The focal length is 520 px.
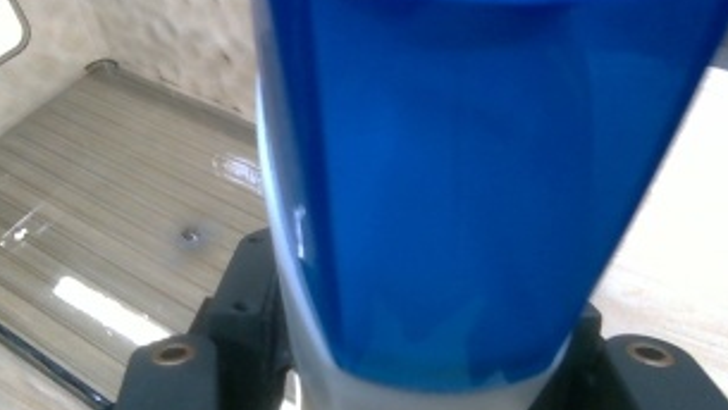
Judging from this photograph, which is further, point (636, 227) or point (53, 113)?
point (53, 113)

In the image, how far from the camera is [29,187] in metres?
0.232

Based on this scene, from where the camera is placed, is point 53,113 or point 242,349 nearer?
point 242,349

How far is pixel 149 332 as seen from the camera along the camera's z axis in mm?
191

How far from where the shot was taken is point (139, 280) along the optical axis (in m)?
0.205

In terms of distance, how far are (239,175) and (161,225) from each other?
43 mm

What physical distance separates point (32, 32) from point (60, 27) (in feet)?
0.048

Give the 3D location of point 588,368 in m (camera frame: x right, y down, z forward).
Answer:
(0.032, 0.024, 0.076)

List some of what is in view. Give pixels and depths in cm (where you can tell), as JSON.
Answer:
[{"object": "blue cup", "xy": [471, 160]}, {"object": "bin", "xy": [51, 232], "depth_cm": 21.7}]

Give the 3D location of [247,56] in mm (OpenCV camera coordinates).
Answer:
(-55, -69, 242)

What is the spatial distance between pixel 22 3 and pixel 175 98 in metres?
0.080

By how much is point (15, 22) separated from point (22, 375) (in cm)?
17.5

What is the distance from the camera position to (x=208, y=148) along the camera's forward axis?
0.252 metres

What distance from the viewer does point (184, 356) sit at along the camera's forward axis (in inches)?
2.64

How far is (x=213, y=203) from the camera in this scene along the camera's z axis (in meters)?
0.231

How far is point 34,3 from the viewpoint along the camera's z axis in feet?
0.794

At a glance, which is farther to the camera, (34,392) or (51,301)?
(51,301)

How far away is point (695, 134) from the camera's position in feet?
0.911
